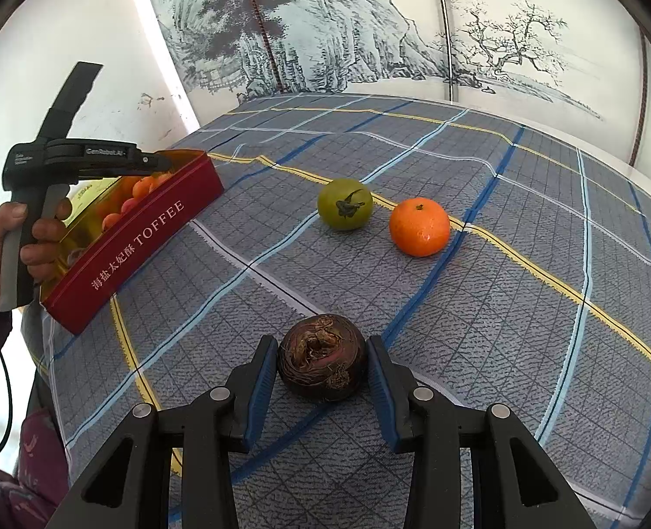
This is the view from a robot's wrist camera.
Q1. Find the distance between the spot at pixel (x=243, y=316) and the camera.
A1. 15.5 cm.

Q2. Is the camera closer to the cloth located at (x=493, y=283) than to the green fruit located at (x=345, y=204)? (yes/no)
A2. Yes.

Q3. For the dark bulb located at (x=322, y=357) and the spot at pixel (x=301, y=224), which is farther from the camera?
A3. The spot at pixel (x=301, y=224).

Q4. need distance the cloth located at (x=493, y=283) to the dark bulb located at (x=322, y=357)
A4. 11.0 cm.

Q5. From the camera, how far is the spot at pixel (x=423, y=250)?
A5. 15.1 cm.

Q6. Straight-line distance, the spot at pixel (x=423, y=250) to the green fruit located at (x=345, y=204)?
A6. 5.6 cm.

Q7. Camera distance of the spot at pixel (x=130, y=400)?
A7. 12.1 cm.

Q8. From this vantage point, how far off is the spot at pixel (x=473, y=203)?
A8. 18.6 cm.

